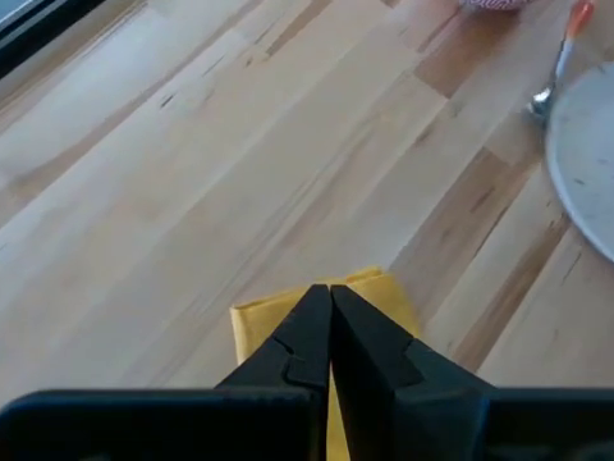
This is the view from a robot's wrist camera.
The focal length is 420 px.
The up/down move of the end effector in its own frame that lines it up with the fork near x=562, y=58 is 78 mm up.
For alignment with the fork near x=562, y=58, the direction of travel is right.
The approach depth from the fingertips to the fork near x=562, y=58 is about 299 mm.
